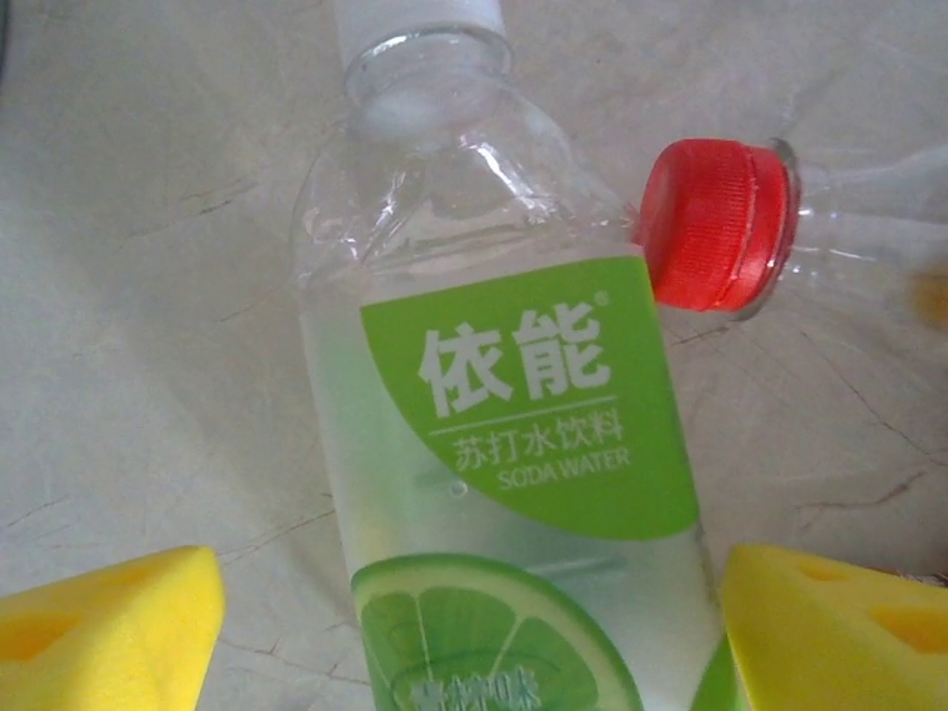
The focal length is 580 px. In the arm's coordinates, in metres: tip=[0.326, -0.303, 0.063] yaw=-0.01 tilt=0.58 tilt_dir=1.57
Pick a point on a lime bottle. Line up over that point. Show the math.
Lime bottle: at (501, 433)
Going straight down, the gripper lands at: (470, 577)
Error right in the picture ≈ 0.005 m
Error up in the picture ≈ 0.023 m
Picture right, in the arm's axes = (cos(yaw), sin(yaw)) = (cos(-0.01), sin(-0.01)) = (1.000, -0.010)
Picture up, in the arm's axes = (-sin(yaw), cos(yaw)) = (0.010, 1.000)
Move = error right * picture right + error up * picture up = 0.005 * (1.000, -0.010) + 0.023 * (0.010, 1.000) = (0.005, 0.023) m
Goal = tip + move = (0.326, -0.303) + (0.005, 0.023) = (0.331, -0.280) m
Distance to move = sqrt(0.005^2 + 0.023^2) = 0.024 m
Lined up before the move (within 0.02 m)? 0.024 >= 0.02, so no
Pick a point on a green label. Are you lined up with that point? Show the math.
Green label: at (528, 376)
Going straight down, the gripper lands at: (470, 577)
Error right in the picture ≈ 0.009 m
Error up in the picture ≈ 0.031 m
Picture right, in the arm's axes = (cos(yaw), sin(yaw)) = (cos(-0.01), sin(-0.01)) = (1.000, -0.010)
Picture up, in the arm's axes = (-sin(yaw), cos(yaw)) = (0.010, 1.000)
Move = error right * picture right + error up * picture up = 0.009 * (1.000, -0.010) + 0.031 * (0.010, 1.000) = (0.009, 0.031) m
Goal = tip + move = (0.326, -0.303) + (0.009, 0.031) = (0.335, -0.272) m
Distance to move = sqrt(0.009^2 + 0.031^2) = 0.032 m
Lined up (within 0.02 m)? 0.032 >= 0.02, so no
